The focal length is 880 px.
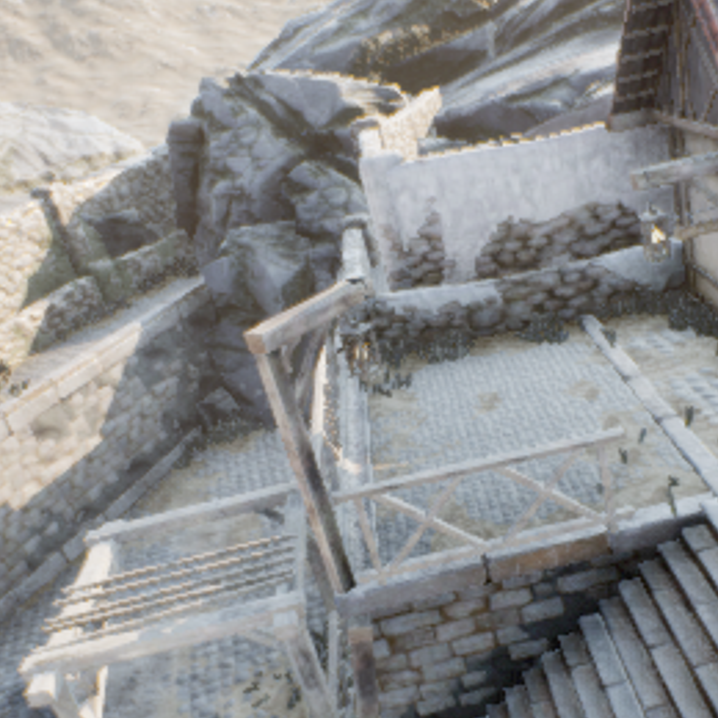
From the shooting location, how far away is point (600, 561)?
924 centimetres

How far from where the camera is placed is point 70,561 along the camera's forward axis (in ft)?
61.7

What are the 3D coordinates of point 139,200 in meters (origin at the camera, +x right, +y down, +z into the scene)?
(-6.25, -4.47, 27.23)

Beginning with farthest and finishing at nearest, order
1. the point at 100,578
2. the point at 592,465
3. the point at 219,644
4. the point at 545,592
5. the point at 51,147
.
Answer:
1. the point at 51,147
2. the point at 219,644
3. the point at 100,578
4. the point at 592,465
5. the point at 545,592

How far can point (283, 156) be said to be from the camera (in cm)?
2380

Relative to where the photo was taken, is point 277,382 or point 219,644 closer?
point 277,382

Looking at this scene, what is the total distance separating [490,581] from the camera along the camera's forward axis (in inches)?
361

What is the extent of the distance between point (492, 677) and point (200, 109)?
2102cm

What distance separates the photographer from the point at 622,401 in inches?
462

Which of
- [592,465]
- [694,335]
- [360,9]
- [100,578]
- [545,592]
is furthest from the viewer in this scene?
[360,9]

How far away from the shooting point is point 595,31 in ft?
84.7

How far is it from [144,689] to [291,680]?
2.56m

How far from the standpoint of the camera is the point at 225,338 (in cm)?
2332

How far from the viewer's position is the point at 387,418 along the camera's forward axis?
13250 mm

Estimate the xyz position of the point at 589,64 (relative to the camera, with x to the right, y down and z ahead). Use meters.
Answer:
(5.88, -7.25, 22.57)

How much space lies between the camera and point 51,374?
769 inches

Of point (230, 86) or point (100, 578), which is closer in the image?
point (100, 578)

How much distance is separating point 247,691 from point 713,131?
10.3 m

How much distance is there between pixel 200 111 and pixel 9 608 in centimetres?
1534

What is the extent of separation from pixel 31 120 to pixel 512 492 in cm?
2935

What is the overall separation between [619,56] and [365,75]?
1700 centimetres

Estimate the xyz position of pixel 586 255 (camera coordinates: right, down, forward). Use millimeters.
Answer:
(3961, -1717, 15098)
